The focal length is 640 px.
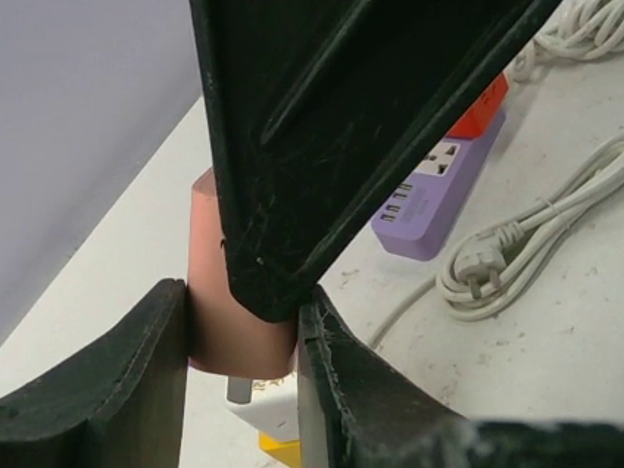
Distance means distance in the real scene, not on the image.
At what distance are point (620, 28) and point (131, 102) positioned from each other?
1.792 ft

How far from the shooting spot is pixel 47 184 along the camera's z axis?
742 millimetres

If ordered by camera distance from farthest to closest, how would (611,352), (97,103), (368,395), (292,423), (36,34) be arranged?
(97,103) → (36,34) → (611,352) → (292,423) → (368,395)

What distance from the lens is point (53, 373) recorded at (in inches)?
3.48

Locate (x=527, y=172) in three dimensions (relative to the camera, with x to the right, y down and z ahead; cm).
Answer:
(17.0, -4.9, 51.7)

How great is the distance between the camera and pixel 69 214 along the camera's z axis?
77.5 cm

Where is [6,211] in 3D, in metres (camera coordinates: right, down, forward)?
(-0.356, -0.026, 0.714)

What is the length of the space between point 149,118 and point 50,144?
0.139m

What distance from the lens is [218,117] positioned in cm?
11.6

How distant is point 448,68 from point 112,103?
2.394ft

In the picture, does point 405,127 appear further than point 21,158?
No

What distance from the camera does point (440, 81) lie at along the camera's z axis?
0.362 feet

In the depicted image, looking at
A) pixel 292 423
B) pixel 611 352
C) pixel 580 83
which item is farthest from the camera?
pixel 580 83

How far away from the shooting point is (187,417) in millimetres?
526

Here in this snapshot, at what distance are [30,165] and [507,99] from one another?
522mm

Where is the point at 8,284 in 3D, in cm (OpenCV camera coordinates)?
(-36.7, 6.1, 74.2)

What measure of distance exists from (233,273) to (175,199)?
1.955ft

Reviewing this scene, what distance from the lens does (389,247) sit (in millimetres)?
524

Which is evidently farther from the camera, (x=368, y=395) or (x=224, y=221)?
(x=224, y=221)

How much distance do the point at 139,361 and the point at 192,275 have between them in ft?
0.152

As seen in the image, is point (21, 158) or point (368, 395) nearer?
point (368, 395)

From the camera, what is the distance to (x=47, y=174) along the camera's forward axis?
73.8cm

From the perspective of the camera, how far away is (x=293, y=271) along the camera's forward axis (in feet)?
0.405
